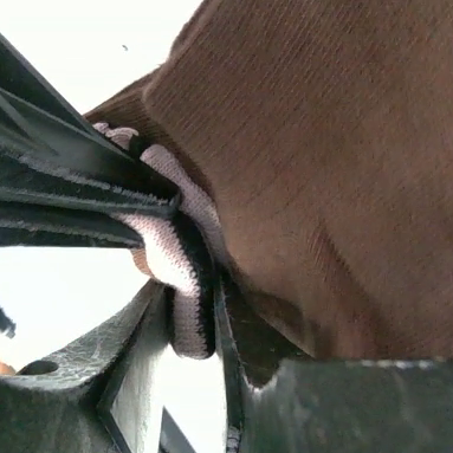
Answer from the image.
(1) I need to line up with the dark brown fabric sock. How far sideways?
Solution: Probably 3.3 centimeters right.
(2) What is the distance between the camera and the dark brown fabric sock?
Solution: That's 7.9 centimeters.
